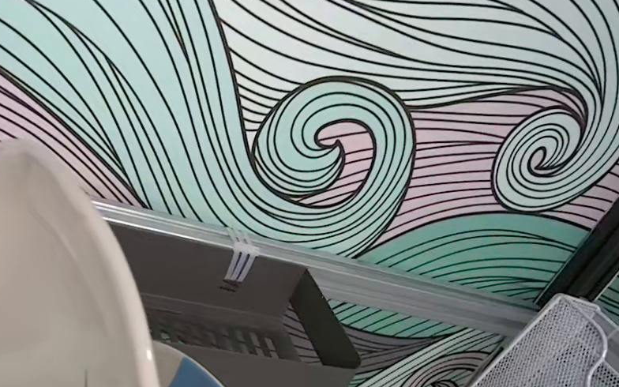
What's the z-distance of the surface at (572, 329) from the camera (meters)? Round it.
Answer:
It's 0.56 meters away.
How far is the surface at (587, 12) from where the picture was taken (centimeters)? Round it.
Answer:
It's roughly 51 centimeters from the lens.
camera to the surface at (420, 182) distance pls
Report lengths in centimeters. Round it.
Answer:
About 53 centimeters.
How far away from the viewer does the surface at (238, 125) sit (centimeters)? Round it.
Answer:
It's about 43 centimeters away.
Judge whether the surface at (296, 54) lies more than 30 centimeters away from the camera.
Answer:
yes
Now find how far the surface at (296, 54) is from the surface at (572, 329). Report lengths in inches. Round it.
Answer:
14 inches or so.
